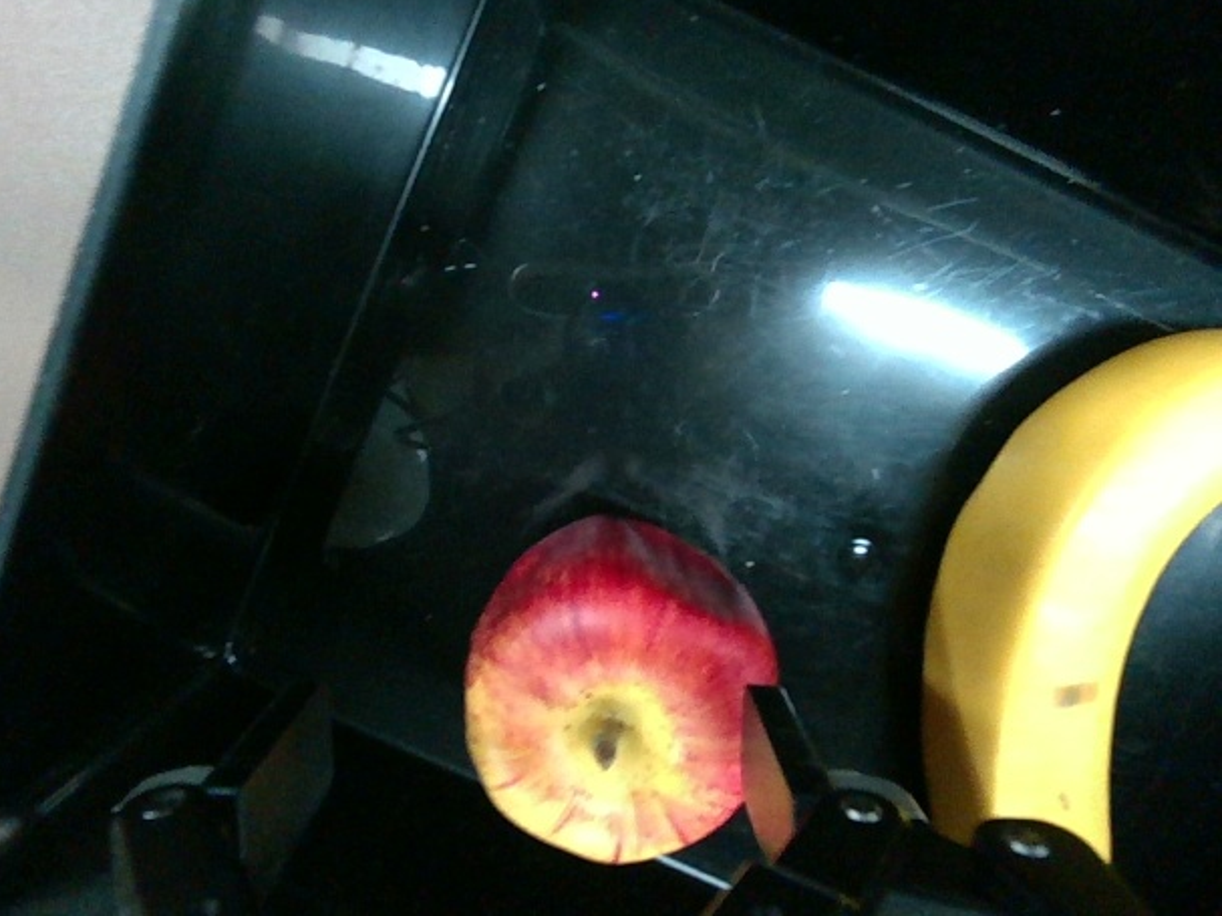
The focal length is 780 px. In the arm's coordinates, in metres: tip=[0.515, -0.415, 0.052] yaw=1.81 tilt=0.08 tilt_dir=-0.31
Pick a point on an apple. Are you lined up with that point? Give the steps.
Apple: at (606, 697)
Going straight down, the gripper lands at: (535, 736)
Offset right in the image: about 0.016 m
Offset up in the image: about 0.014 m
Image right, in the arm's axes = (cos(yaw), sin(yaw)) = (cos(1.81), sin(1.81)) = (-0.237, 0.972)
Image up, in the arm's axes = (-sin(yaw), cos(yaw)) = (-0.972, -0.237)
Move = offset right * image right + offset up * image up = 0.016 * (-0.237, 0.972) + 0.014 * (-0.972, -0.237) = (-0.017, 0.012) m
New position = tip + move = (0.515, -0.415) + (-0.017, 0.012) = (0.498, -0.403) m
Distance to move = sqrt((-0.017)^2 + 0.012^2) = 0.021 m
Lined up (within 0.02 m)? 0.021 >= 0.02, so no
